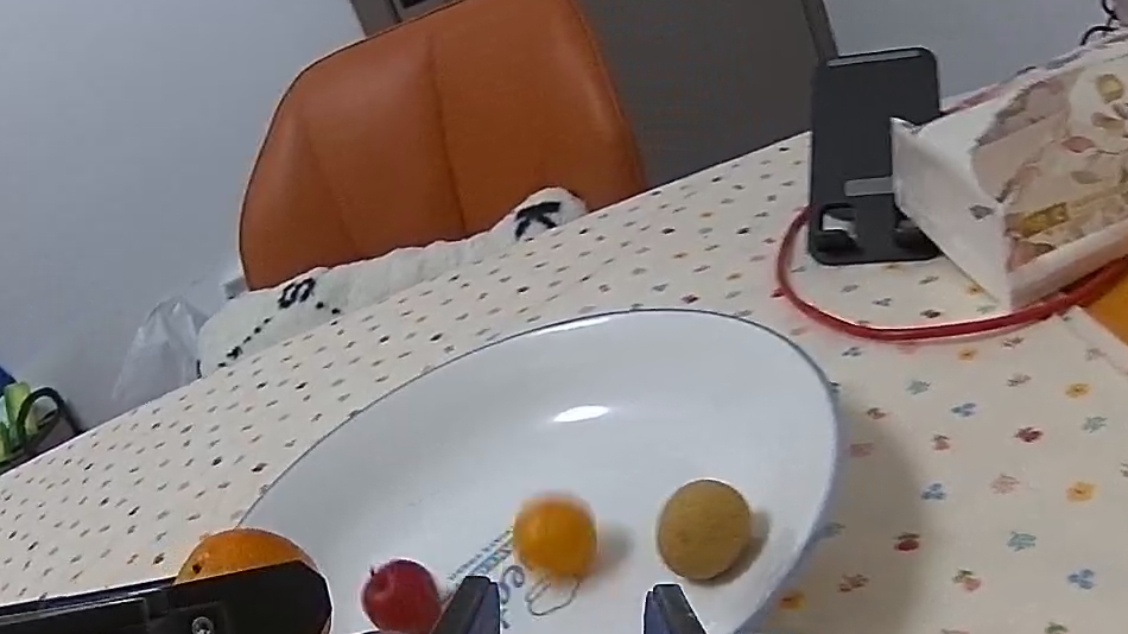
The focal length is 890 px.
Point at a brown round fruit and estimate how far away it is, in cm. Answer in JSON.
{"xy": [703, 534], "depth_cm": 23.1}
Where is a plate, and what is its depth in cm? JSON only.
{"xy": [610, 411], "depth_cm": 31.5}
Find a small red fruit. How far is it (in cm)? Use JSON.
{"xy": [399, 593], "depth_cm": 25.0}
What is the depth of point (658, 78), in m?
1.686
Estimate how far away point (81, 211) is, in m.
1.667
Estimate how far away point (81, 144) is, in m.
1.604
